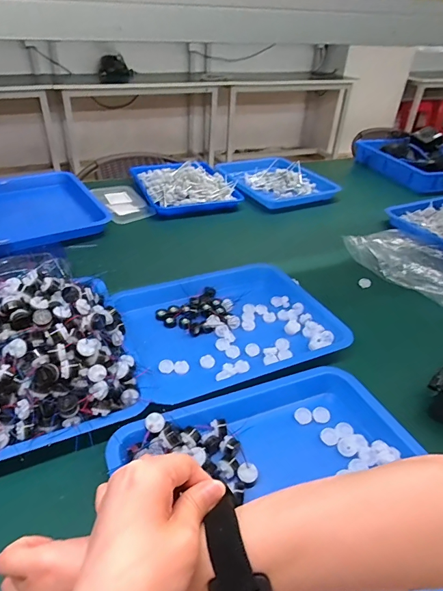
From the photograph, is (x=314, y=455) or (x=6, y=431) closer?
(x=6, y=431)

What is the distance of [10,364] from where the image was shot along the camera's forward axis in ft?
1.415

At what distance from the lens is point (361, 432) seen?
1.623 ft

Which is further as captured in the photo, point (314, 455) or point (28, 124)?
point (28, 124)

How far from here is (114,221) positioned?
36.86 inches

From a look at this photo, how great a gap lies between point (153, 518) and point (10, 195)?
101.2cm

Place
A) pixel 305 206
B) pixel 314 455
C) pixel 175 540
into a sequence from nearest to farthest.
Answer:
pixel 175 540
pixel 314 455
pixel 305 206

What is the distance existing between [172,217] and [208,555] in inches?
34.44

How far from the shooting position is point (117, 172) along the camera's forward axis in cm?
139.7

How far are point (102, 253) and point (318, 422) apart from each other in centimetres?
65.8

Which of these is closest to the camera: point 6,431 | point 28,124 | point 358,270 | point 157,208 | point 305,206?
point 6,431

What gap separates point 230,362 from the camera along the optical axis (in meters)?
0.575

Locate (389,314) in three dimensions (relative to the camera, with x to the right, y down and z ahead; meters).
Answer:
(0.310, 0.035, 0.745)

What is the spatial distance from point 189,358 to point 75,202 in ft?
2.132

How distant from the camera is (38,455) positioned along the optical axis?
1.314 feet

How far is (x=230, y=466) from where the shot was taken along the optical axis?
1.375 ft

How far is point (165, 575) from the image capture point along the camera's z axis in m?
0.194

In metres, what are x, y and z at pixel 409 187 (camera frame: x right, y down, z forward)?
(0.628, -0.360, 1.374)

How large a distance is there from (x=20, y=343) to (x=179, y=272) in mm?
671

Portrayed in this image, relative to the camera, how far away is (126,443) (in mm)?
419

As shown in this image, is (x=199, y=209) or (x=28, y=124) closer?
(x=199, y=209)

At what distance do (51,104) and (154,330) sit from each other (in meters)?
2.441

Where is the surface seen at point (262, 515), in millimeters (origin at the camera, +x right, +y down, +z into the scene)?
(24, 129, 228)
